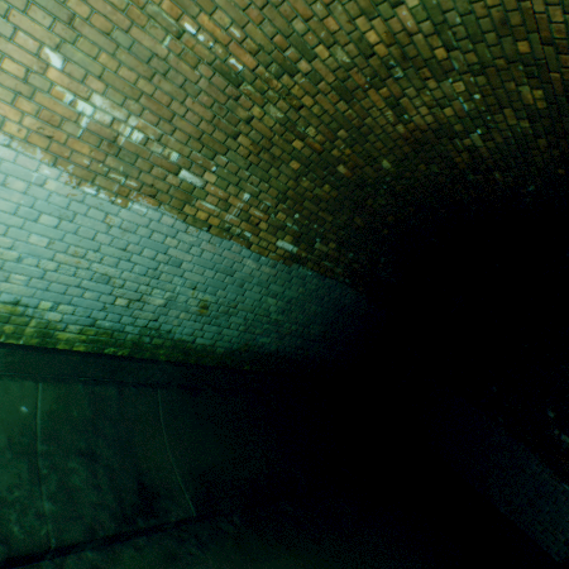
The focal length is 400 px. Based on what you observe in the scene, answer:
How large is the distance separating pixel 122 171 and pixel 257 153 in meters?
1.30

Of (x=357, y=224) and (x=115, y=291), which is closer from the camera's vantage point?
(x=115, y=291)

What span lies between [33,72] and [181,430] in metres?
3.60

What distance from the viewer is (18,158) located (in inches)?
108

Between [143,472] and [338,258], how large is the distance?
347cm

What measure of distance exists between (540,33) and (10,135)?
367 cm

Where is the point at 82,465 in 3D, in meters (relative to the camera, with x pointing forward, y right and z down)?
(3.45, -1.70, 1.51)

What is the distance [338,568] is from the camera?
4.41m

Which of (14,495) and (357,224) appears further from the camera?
(357,224)

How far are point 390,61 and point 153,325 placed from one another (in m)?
3.40

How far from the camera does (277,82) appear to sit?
3362 millimetres

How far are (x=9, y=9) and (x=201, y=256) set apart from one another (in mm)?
2509

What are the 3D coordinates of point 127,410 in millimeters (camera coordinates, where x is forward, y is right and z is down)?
(4101, -1590, 1245)

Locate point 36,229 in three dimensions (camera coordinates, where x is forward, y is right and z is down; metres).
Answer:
(3.08, -1.97, -0.44)

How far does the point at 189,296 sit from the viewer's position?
439 cm

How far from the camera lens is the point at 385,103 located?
380 centimetres

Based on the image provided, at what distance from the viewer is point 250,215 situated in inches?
170

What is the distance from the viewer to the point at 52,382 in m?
3.65

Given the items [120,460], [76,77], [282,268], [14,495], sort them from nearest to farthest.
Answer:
[76,77]
[14,495]
[120,460]
[282,268]

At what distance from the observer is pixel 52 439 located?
11.2 feet

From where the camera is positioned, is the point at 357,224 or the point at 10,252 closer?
the point at 10,252

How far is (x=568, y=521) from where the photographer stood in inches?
241

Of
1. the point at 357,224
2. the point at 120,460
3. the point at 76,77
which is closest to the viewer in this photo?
the point at 76,77
